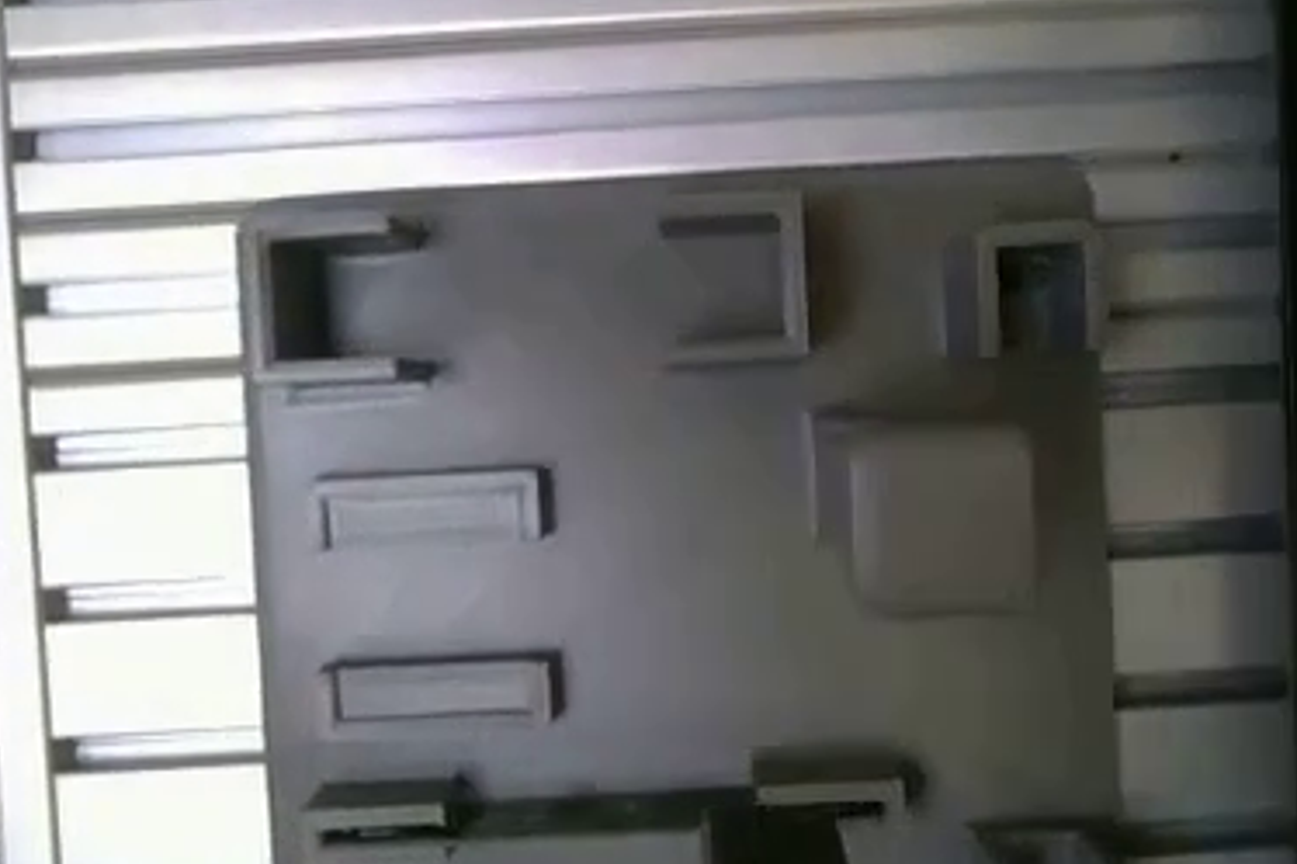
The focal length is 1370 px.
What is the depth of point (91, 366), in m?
0.356
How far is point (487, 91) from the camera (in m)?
0.353
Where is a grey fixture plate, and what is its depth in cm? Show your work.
Position in the image: (705, 428)
Edges: (262, 601), (1103, 553)
Apparent size = sqrt((1103 - 262)**2 + (601 - 553)**2) = 842 px
True size ~ 21.5 cm
Depth = focal length * true size / apparent size = 1370 * 21.5 / 842 = 35.0 cm
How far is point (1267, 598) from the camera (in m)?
0.356
